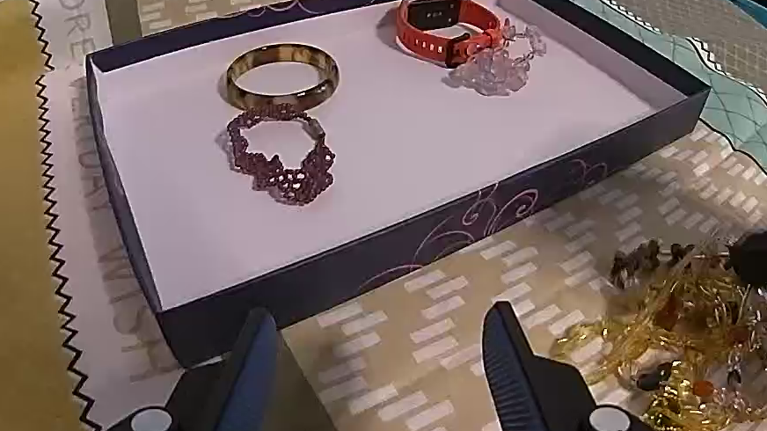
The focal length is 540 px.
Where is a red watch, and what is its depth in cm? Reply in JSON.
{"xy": [441, 9], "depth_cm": 34.1}
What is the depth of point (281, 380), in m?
0.165
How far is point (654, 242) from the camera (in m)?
0.209
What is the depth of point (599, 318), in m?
0.186
